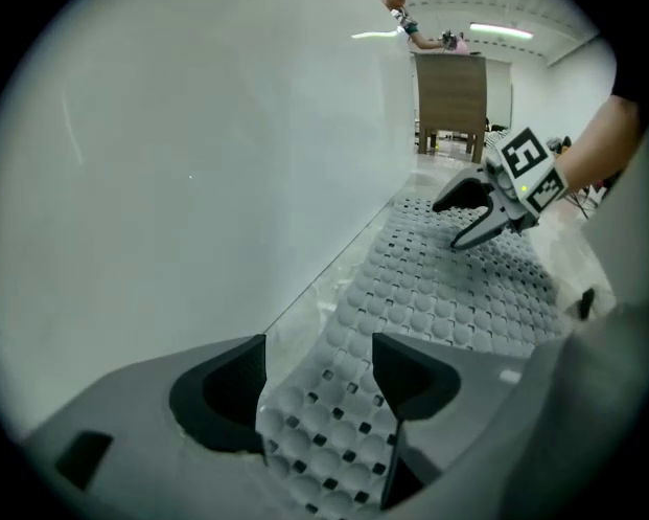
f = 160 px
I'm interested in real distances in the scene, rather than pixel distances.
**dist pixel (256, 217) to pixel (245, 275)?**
around 5.5cm

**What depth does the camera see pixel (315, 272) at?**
around 22.6cm

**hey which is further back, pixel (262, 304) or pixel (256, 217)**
pixel (262, 304)

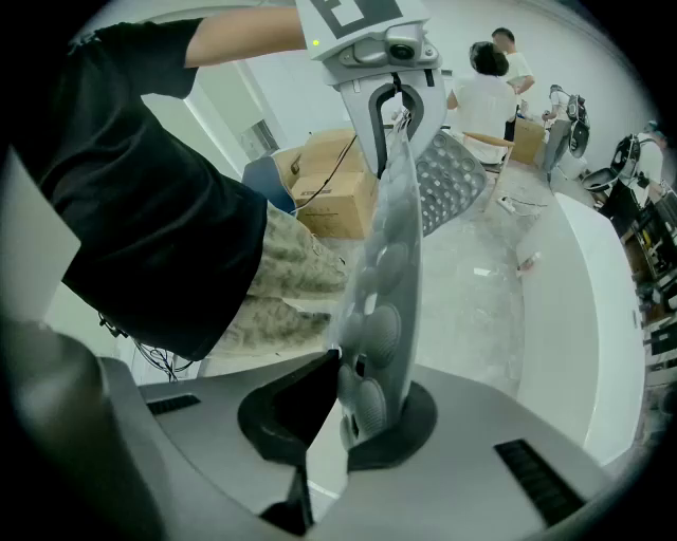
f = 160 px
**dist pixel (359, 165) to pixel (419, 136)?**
around 110.2cm

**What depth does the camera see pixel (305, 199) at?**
around 104.4cm

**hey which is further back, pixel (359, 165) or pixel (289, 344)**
pixel (359, 165)

